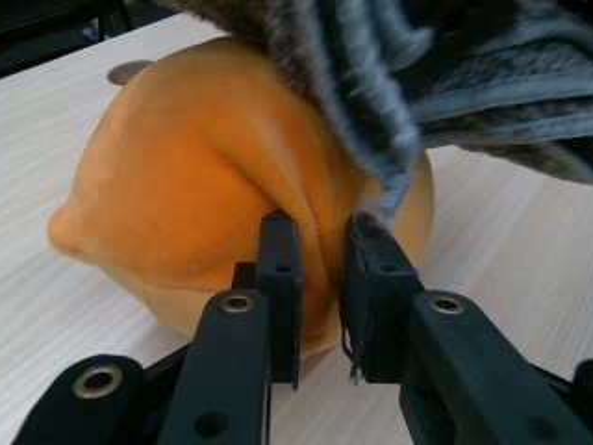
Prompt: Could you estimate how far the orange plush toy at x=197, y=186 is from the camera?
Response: 99 mm

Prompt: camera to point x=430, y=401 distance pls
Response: 71 mm

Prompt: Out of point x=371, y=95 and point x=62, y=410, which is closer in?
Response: Point x=62, y=410

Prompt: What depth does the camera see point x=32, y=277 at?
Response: 209 mm

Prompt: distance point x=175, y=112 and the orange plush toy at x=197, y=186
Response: 19 mm

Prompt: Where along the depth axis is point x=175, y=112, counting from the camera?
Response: 98 mm

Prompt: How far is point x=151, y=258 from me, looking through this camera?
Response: 111 mm

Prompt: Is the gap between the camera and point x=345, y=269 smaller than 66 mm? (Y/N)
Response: N

